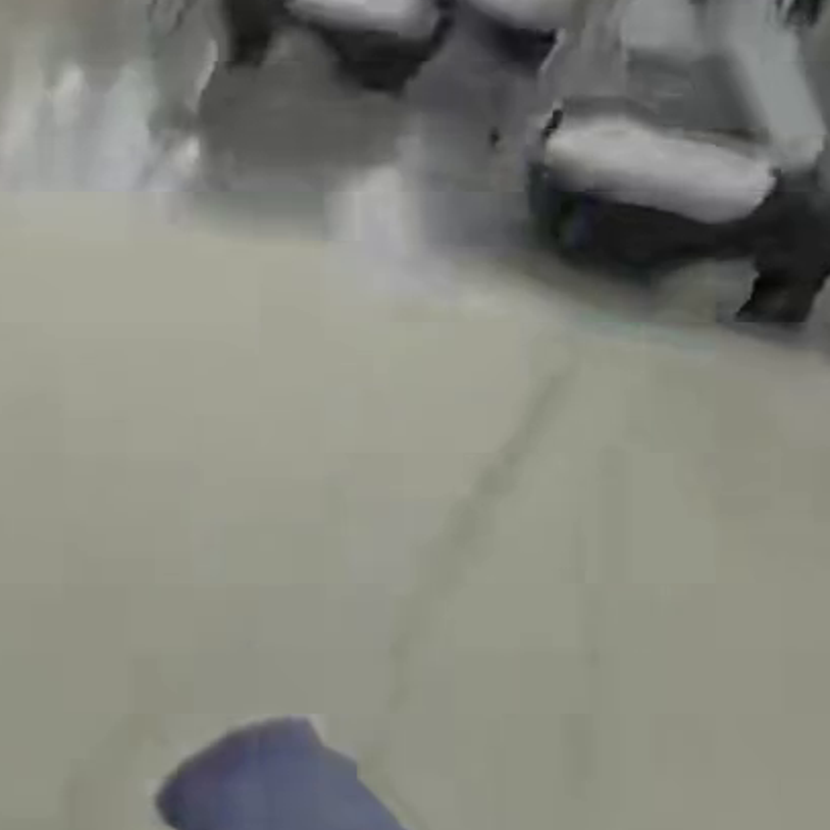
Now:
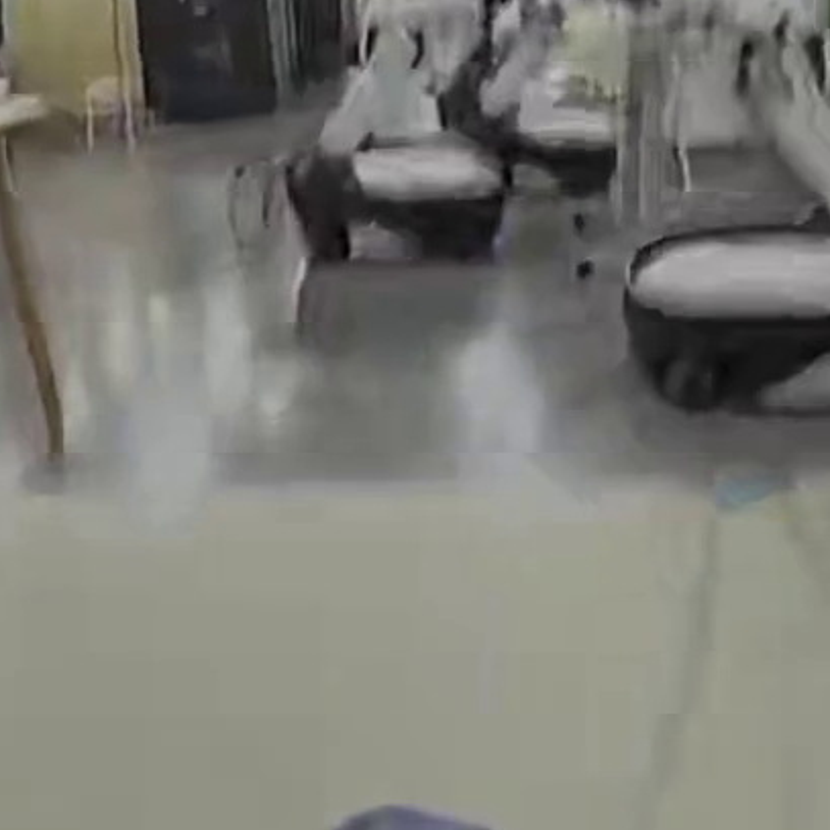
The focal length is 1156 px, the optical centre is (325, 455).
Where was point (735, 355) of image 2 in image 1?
[629, 229]
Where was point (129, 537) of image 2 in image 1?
out of view
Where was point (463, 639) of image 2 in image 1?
[279, 368]
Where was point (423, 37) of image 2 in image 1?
out of view
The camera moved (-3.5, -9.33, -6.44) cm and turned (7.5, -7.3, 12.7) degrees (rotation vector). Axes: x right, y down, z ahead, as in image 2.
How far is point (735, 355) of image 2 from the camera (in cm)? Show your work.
In image 1: (629, 229)
Lens distortion: too large to triangulate
Estimated depth ≈ 233.4 cm
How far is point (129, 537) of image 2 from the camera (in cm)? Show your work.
In image 1: out of view, so can't triangulate
Estimated depth ≈ 101.6 cm
